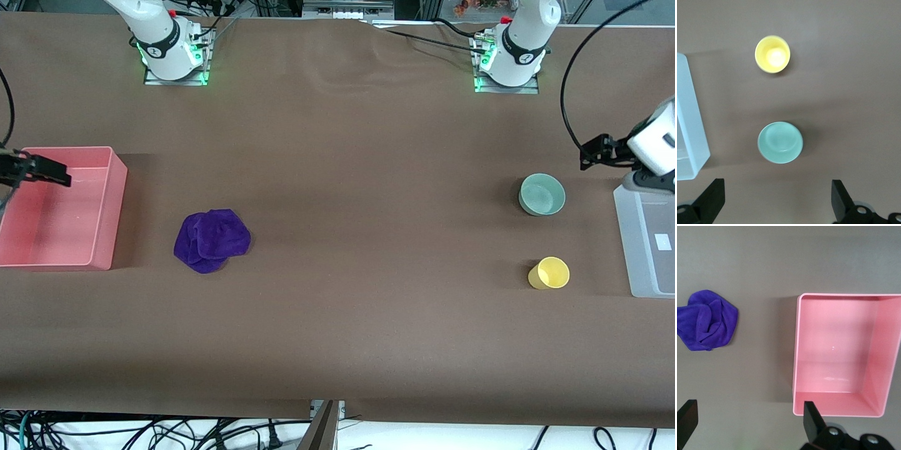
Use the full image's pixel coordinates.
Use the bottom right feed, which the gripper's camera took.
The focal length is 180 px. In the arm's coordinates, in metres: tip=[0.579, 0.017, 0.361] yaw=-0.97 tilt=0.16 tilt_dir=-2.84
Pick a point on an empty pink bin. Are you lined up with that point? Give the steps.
Empty pink bin: at (797, 347)
Going straight down, the gripper lands at: (765, 325)
Gap right in the picture ≈ 0.079 m
Gap up in the picture ≈ -0.036 m
Picture right, in the arm's axes = (cos(yaw), sin(yaw)) = (cos(-0.97), sin(-0.97)) = (0.565, -0.825)
Picture up, in the arm's axes = (-sin(yaw), cos(yaw)) = (0.825, 0.565)
Move = gap right · picture right + gap up · picture up = 0.079 · (0.565, -0.825) + (-0.036) · (0.825, 0.565) = (0.015, -0.086) m
Goal = tip + move = (0.579, 0.017) + (0.015, -0.086) = (0.594, -0.069) m
Distance to move = √(0.015² + (-0.086)²) = 0.087 m
Lined up (within 0.02 m)? 0.087 ≥ 0.02, so no
